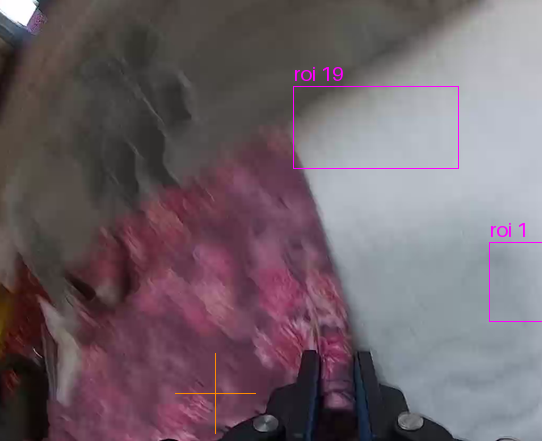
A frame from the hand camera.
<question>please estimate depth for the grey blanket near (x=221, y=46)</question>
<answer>Approximately 211 millimeters</answer>
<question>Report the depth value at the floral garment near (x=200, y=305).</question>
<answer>Approximately 184 millimeters</answer>
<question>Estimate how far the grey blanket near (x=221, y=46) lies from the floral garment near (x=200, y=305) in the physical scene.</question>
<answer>Approximately 177 millimeters</answer>
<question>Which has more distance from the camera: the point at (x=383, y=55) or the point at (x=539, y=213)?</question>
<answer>The point at (x=383, y=55)</answer>
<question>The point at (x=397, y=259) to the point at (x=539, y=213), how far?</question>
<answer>Approximately 62 millimeters</answer>
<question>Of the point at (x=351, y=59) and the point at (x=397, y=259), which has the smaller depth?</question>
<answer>The point at (x=397, y=259)</answer>
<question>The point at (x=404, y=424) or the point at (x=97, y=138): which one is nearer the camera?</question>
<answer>The point at (x=404, y=424)</answer>
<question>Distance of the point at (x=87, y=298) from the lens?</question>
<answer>Approximately 294 millimeters</answer>
